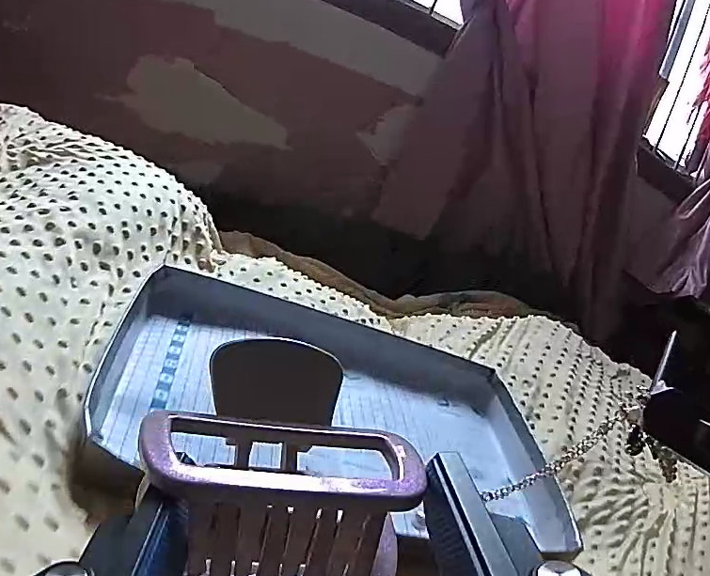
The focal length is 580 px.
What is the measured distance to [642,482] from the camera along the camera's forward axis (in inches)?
21.44

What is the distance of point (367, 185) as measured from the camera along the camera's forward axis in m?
1.31

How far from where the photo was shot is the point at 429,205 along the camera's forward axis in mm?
1268

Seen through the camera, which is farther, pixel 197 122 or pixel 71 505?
pixel 197 122

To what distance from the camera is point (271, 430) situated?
12.0cm

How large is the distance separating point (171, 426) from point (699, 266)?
1.56 meters

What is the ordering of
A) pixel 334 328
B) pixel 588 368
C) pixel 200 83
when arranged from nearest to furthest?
pixel 334 328 → pixel 588 368 → pixel 200 83

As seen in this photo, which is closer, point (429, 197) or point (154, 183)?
point (154, 183)

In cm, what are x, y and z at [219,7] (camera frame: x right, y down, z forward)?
(-28.2, -61.5, 113.0)

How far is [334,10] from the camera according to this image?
1181 mm

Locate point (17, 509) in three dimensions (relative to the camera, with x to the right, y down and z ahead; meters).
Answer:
(-0.154, 0.101, 0.219)

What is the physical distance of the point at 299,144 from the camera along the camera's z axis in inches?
49.68

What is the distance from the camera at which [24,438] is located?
0.27m

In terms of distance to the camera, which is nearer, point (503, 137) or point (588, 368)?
point (588, 368)

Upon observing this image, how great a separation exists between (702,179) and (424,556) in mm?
1606

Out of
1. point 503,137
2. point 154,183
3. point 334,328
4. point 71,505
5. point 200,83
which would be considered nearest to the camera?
point 71,505

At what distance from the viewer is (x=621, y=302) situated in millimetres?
1403

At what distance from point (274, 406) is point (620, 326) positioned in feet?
4.94

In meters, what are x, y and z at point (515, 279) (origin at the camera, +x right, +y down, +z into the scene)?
(0.393, -0.023, 1.383)

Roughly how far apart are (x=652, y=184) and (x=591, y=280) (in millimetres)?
398

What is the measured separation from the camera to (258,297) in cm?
51.6

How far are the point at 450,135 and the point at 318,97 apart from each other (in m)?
0.30

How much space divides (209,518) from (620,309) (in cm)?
150.5
